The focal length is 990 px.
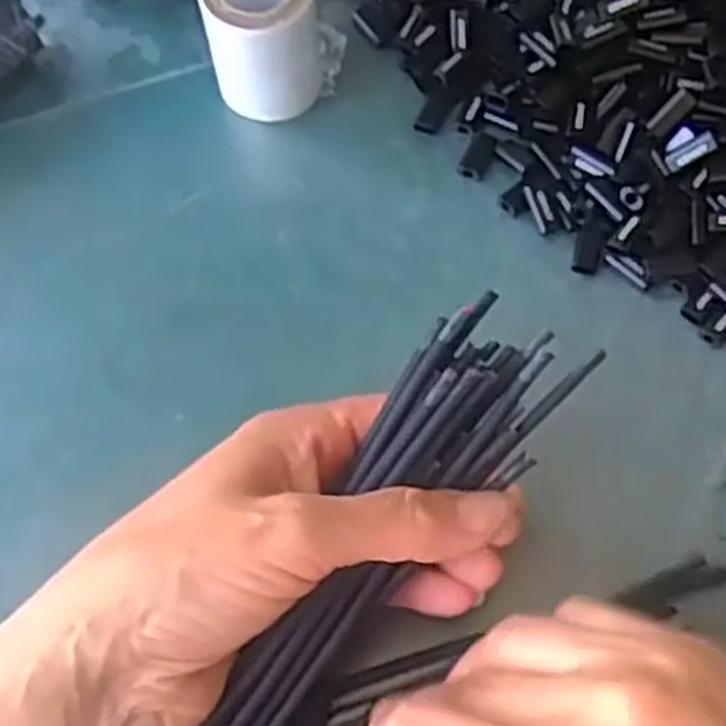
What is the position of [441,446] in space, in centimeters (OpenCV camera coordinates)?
(2.2, 2.3, 27.5)

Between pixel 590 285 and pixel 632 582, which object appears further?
pixel 590 285

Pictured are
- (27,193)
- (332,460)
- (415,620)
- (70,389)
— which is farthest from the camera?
(27,193)

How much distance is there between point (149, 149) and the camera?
402mm

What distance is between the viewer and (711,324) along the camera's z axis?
0.355m

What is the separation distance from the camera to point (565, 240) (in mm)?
374

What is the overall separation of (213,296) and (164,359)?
30mm

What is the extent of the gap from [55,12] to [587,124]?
0.224 meters

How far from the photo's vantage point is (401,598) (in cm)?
30.8

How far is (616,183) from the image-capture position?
372 millimetres

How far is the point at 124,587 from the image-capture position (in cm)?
24.4

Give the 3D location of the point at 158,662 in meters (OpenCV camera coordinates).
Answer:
(-0.050, 0.074, 0.244)

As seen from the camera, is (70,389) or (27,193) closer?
(70,389)

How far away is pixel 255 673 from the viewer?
0.276 metres

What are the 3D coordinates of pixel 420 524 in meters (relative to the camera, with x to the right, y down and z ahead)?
(0.015, 0.043, 0.261)

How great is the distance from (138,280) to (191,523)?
0.477ft

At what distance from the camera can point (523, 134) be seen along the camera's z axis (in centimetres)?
38.9

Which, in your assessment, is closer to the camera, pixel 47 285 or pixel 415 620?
pixel 415 620

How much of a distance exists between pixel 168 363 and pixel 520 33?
18.3cm

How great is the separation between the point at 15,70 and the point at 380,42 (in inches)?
5.71

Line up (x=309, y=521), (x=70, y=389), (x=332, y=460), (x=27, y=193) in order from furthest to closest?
1. (x=27, y=193)
2. (x=70, y=389)
3. (x=332, y=460)
4. (x=309, y=521)

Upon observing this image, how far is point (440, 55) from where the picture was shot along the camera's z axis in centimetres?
40.7

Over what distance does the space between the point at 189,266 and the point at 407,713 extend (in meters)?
0.200
